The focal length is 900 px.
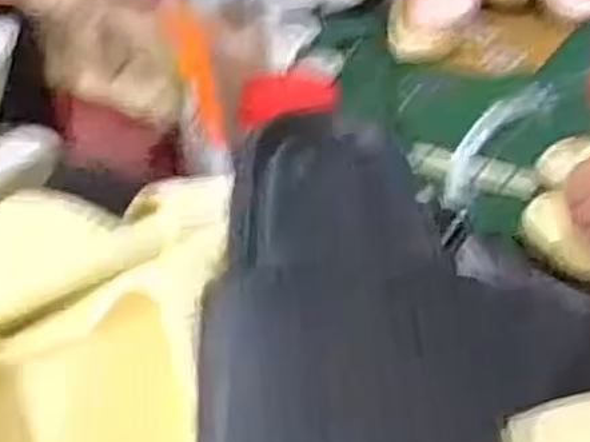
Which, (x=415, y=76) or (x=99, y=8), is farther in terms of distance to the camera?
(x=415, y=76)

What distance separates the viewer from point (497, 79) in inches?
45.86

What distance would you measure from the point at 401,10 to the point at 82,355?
96.8 centimetres

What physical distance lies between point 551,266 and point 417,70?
1.624 ft

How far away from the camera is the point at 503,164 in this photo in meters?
0.949

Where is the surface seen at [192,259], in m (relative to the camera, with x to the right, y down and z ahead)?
(-0.053, 0.020, 0.467)

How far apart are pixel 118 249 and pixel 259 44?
0.415 meters

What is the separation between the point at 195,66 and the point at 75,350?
0.381 metres

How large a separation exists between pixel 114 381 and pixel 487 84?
868 millimetres

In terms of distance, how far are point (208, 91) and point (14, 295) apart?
34.2cm

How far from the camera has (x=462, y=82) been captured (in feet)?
3.855

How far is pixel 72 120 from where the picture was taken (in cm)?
88.0

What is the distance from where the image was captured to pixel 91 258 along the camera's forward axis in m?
0.457

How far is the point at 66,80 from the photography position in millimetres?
848

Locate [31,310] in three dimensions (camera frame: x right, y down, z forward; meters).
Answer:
(-0.123, 0.042, 0.426)

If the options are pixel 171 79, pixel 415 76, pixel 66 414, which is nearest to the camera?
pixel 66 414

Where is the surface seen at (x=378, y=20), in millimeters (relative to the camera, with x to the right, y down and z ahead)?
(121, -291, 1302)

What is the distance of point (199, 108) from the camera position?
0.745 meters

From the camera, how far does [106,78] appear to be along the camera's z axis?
82.2 cm

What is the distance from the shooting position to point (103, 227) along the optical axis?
0.479 metres

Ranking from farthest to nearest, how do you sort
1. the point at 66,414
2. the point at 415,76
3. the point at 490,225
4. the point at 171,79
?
the point at 415,76
the point at 490,225
the point at 171,79
the point at 66,414

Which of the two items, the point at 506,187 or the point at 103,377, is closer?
the point at 103,377

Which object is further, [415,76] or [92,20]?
[415,76]
